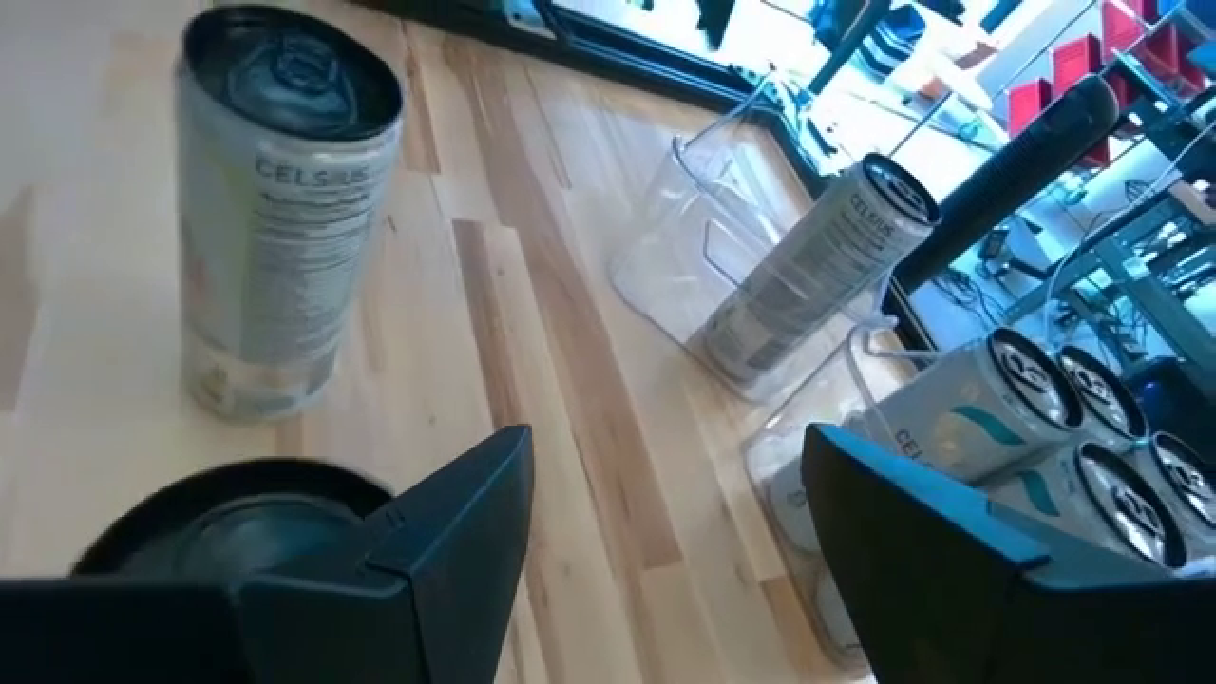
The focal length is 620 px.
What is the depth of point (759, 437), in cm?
40.4
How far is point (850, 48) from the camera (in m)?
3.400
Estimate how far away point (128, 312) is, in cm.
26.1
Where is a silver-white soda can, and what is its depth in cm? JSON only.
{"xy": [985, 409], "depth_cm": 26.2}
